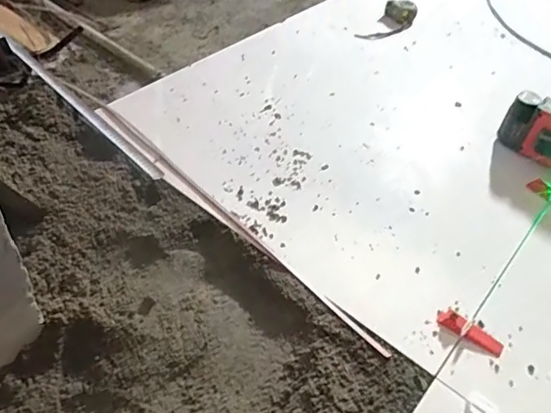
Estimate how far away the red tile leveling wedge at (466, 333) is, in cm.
65.0
